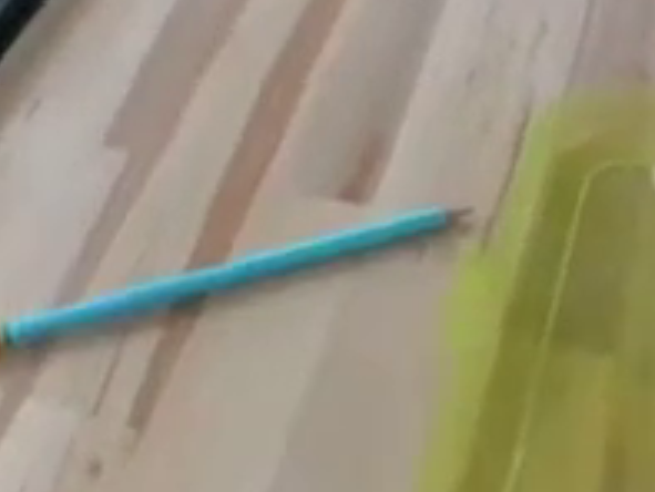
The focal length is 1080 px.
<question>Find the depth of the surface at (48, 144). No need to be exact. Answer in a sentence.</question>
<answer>The camera sees the surface at (48, 144) at a depth of 43 centimetres.</answer>
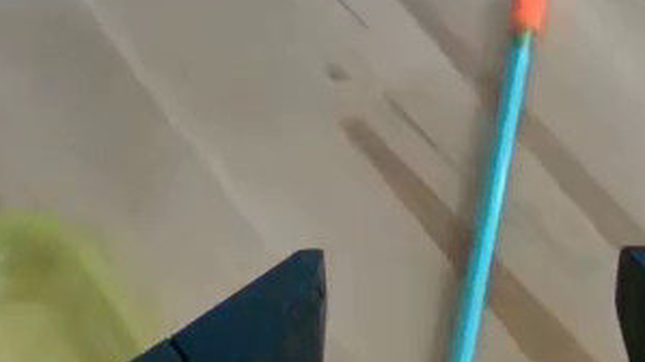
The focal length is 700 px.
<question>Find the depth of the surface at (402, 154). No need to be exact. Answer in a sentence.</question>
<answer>The camera sees the surface at (402, 154) at a depth of 24 centimetres.</answer>
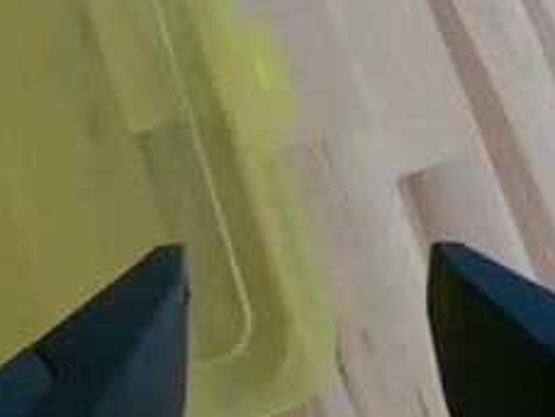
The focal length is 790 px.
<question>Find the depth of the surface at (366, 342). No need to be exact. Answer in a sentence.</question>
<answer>The camera sees the surface at (366, 342) at a depth of 29 centimetres.</answer>
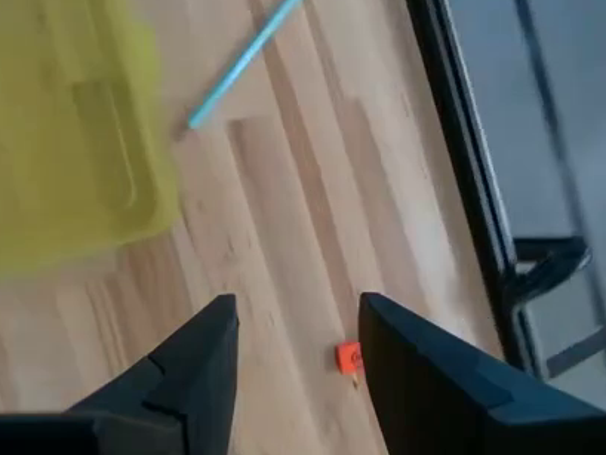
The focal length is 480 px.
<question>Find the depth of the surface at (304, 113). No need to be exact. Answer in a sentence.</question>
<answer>The camera sees the surface at (304, 113) at a depth of 36 centimetres.</answer>
